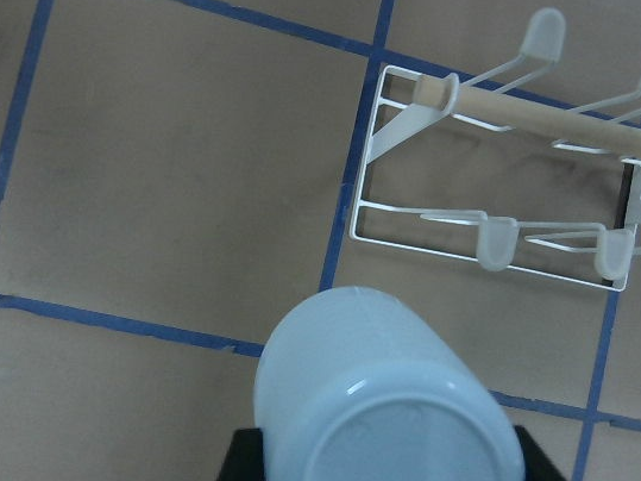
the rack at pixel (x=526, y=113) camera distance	26 cm
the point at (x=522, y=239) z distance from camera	44 cm
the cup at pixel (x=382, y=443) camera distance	13 cm
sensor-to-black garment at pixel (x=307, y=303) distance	no black garment visible
